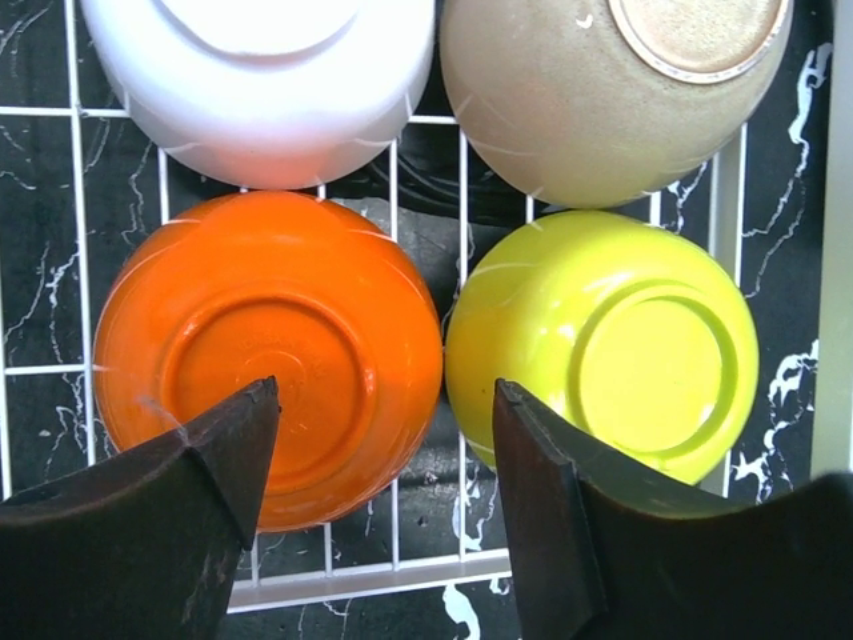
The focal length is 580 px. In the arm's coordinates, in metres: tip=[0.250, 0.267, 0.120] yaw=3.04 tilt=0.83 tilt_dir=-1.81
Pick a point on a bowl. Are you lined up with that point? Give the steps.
Bowl: at (271, 287)
Where the gripper would land if it went straight down: (379, 391)
Gap right in the image ≈ -0.027 m
Gap up in the image ≈ 0.027 m
Image right, in the arm's axes = (cos(yaw), sin(yaw)) = (cos(3.04), sin(3.04)) = (-0.995, 0.101)
Image up, in the arm's axes = (-sin(yaw), cos(yaw)) = (-0.101, -0.995)
Move = gap right * image right + gap up * image up = -0.027 * (-0.995, 0.101) + 0.027 * (-0.101, -0.995) = (0.024, -0.030) m
New position = tip + move = (0.250, 0.267) + (0.024, -0.030) = (0.274, 0.237) m
Length of the move = sqrt(0.024^2 + (-0.030)^2) = 0.038 m
Lined up (within 0.02 m)? 0.038 >= 0.02, so no
